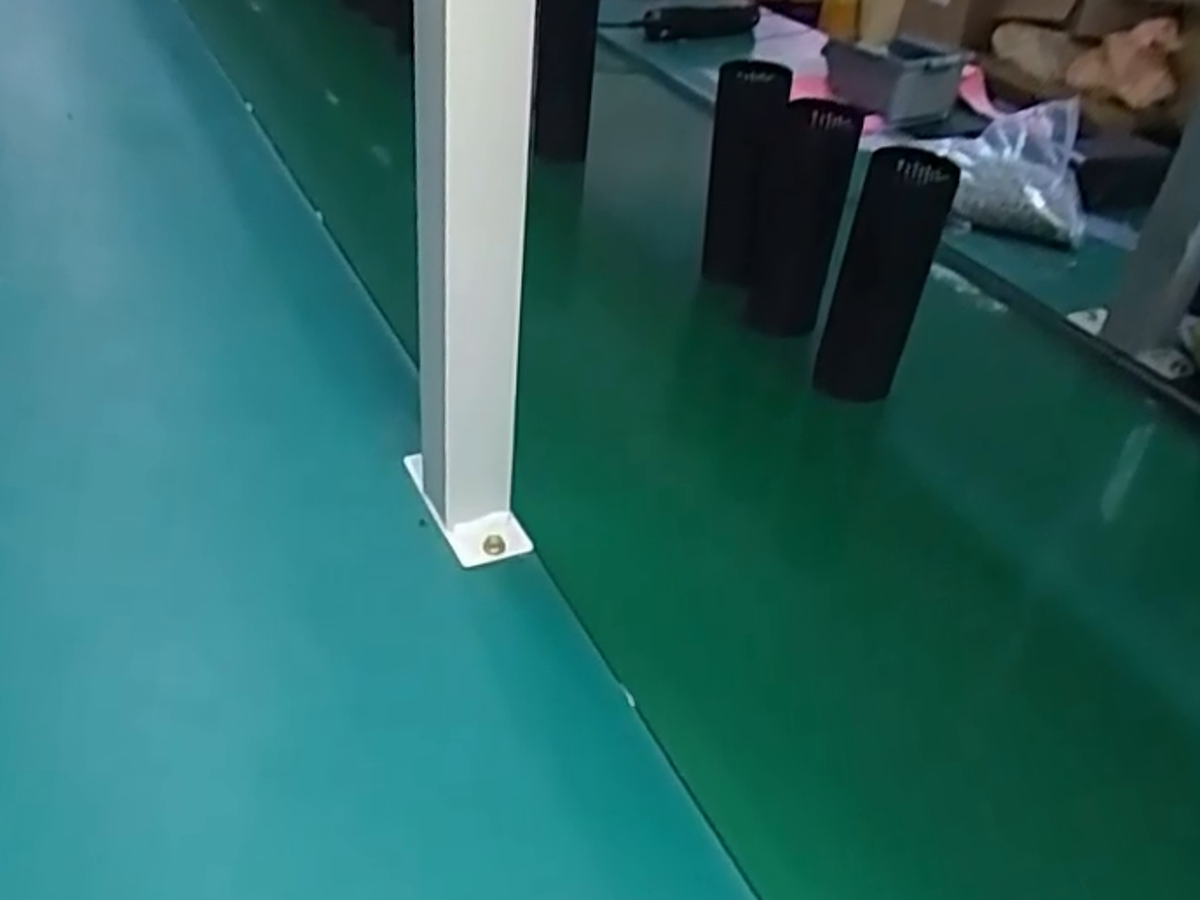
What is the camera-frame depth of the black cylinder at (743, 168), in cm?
75.2
